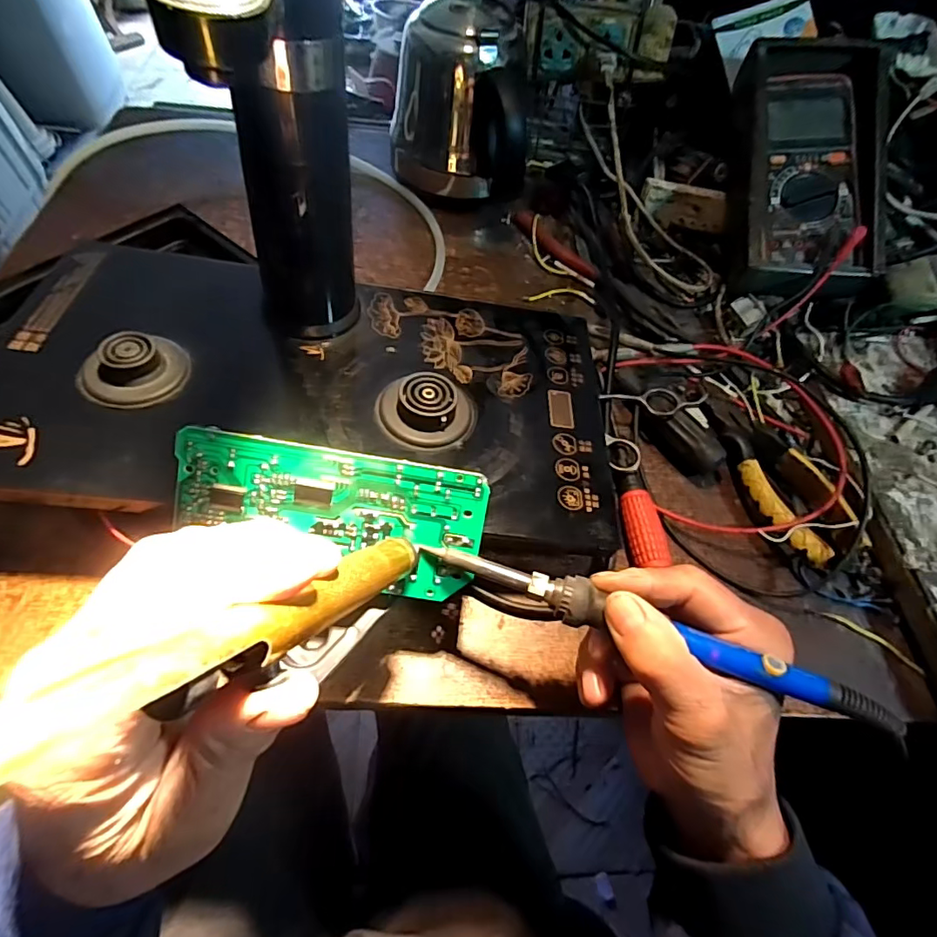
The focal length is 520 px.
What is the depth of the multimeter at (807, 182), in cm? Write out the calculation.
Endpoints: (799, 38), (789, 295)
Physical size ≈ 21.5 cm
Size in pixels = √((799 − 789)² + (295 − 38)²) = 257 px
Distance = focal length × physical size / size in pixels = 520 × 21.5 / 257 = 43.5 cm
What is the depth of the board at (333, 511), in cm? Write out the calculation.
Endpoints: (174, 490), (481, 541)
Physical size ≈ 15.4 cm
Size in pixels = √((481 − 174)² + (541 − 490)²) = 311 px
Distance = focal length × physical size / size in pixels = 520 × 15.4 / 311 = 25.7 cm
